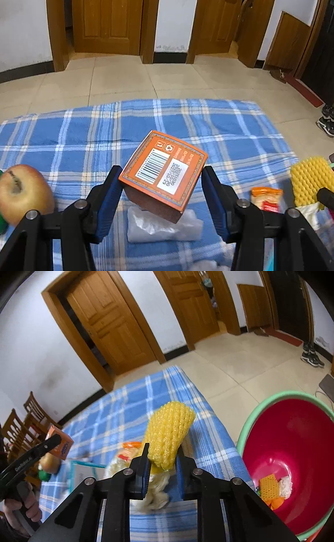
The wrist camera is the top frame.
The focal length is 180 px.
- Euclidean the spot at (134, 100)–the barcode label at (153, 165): 0.210 m
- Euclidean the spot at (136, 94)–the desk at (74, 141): 1.102 m
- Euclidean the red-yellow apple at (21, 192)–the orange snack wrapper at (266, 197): 0.267 m
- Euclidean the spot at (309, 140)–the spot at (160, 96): 1.330 m
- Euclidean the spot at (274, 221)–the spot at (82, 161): 0.217 m
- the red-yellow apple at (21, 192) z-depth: 0.116 m
